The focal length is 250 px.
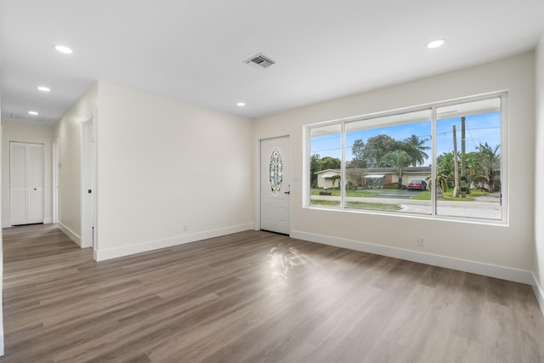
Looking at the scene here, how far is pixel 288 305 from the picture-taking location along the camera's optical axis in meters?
2.43

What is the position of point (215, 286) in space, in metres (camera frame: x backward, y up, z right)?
(-2.83, -1.18, -0.63)

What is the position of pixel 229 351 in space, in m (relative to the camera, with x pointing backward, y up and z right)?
(-1.78, -1.20, -0.30)

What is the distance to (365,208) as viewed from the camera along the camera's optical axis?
4.40 meters

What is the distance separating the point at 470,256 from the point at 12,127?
32.3 feet

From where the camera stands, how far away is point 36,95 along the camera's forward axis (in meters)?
4.34

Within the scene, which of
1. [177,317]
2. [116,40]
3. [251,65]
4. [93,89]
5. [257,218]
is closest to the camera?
[177,317]

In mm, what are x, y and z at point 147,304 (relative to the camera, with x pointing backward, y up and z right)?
(-2439, -1188, -1200)

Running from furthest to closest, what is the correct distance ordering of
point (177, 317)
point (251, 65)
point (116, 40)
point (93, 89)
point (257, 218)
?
1. point (257, 218)
2. point (93, 89)
3. point (251, 65)
4. point (116, 40)
5. point (177, 317)

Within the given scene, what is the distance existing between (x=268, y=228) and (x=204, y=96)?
3130 mm

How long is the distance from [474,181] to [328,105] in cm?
252

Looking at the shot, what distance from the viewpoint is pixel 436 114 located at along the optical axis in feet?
12.0

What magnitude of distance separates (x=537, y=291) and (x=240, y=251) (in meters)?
3.64

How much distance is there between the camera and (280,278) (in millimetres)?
3084

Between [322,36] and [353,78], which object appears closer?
[322,36]

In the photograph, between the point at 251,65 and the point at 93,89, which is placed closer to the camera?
the point at 251,65

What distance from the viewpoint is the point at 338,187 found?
4.76 meters

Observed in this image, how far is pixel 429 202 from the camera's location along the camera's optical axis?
147 inches

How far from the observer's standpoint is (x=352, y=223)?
14.3 ft

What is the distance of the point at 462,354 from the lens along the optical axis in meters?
1.75

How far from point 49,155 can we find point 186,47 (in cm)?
654

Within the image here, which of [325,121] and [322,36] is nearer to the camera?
[322,36]

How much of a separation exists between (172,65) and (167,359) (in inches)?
122
